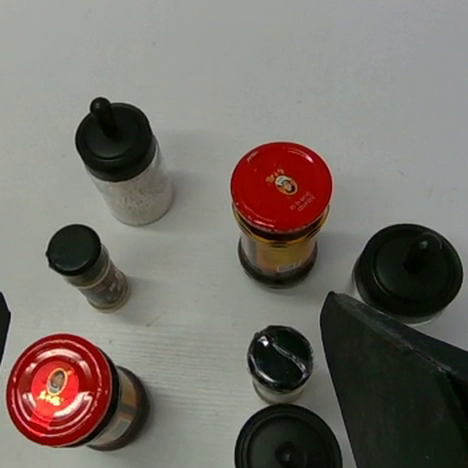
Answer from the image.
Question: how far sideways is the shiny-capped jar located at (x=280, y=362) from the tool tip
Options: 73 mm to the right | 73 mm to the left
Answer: 73 mm to the right

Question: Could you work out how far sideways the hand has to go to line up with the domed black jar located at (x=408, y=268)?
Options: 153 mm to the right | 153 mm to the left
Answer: 153 mm to the right

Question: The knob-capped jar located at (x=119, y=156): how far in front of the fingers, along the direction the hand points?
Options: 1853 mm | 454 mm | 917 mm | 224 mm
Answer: 224 mm

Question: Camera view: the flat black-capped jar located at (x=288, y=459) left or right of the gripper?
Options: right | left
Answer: right

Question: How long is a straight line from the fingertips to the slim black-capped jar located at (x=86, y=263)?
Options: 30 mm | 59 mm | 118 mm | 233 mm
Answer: 233 mm

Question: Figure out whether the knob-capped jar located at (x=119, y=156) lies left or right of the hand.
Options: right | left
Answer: left

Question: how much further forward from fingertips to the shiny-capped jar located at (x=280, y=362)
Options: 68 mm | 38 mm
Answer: 68 mm

